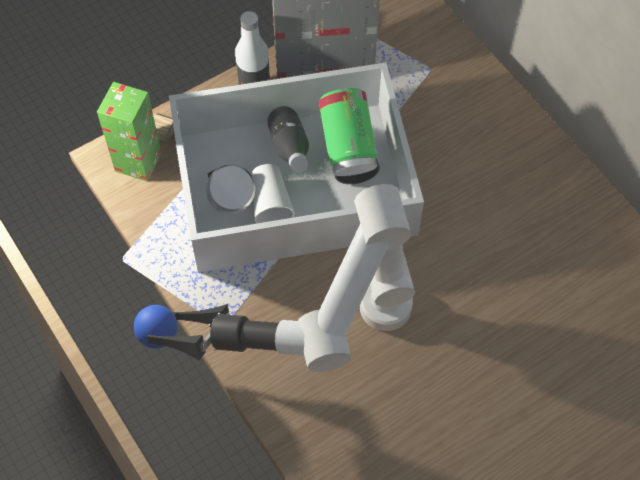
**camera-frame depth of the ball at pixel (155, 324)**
Around 5.9 ft

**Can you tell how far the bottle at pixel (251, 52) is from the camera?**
Around 6.7 ft

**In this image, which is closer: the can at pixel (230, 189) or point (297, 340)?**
Point (297, 340)

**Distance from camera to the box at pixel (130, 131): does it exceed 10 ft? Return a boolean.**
False

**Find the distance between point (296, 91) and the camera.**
Around 6.8 ft

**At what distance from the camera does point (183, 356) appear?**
Around 9.3 ft

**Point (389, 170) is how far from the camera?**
Around 6.9 ft

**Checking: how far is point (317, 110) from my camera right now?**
Around 7.1 ft

